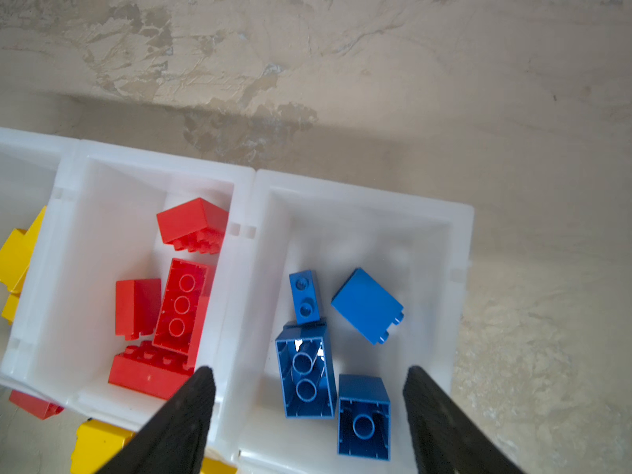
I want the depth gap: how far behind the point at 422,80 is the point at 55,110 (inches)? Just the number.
1.4
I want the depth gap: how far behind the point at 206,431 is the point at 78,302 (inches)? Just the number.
3.4
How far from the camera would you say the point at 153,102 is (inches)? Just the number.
10.2
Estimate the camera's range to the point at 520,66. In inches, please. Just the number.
8.9
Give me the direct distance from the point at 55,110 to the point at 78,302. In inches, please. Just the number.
8.7
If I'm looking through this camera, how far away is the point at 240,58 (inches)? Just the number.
10.0
